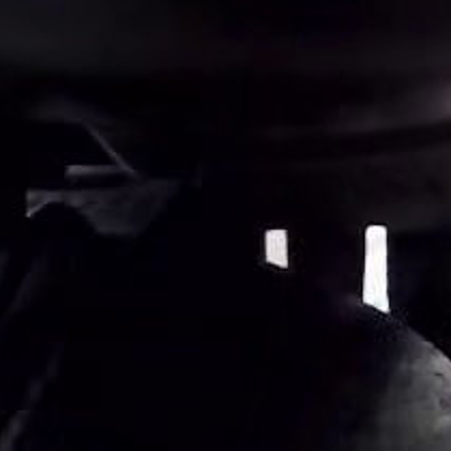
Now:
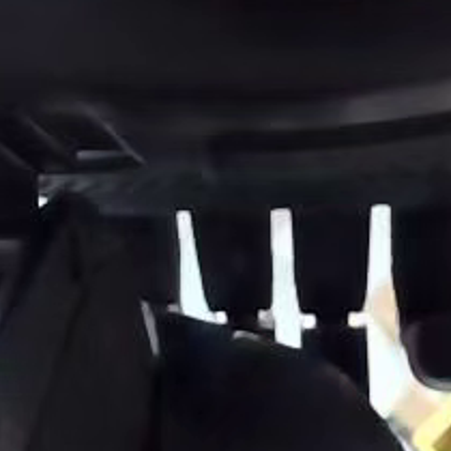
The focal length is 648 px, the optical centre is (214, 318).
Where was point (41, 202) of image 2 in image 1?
moved
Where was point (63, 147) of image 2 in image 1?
on the gripper
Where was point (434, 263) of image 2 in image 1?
moved
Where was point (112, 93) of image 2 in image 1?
on the gripper
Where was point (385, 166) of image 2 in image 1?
on the gripper
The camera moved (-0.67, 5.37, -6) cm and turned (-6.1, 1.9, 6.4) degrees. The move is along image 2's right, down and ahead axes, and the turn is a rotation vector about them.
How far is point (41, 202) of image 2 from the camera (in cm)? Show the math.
Same point in image 1: it moved, so can't triangulate
Depth ≈ 7.3 cm
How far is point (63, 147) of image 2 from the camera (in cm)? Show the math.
Same point in image 1: it moves with the camera, so can't triangulate
Depth ≈ 6.9 cm
